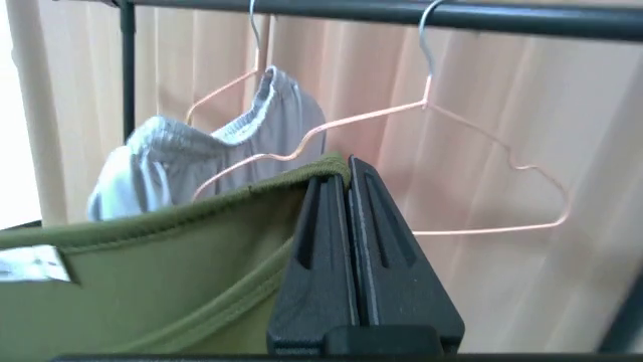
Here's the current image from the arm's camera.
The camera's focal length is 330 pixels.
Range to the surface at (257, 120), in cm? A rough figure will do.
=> 51 cm.
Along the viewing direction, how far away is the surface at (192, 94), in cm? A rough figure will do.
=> 85 cm.
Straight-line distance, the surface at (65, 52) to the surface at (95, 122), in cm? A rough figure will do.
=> 25 cm.
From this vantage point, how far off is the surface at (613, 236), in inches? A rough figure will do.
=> 18 in.
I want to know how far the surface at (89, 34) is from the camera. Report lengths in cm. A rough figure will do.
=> 100 cm.
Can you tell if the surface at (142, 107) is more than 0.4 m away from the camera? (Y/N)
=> Y.
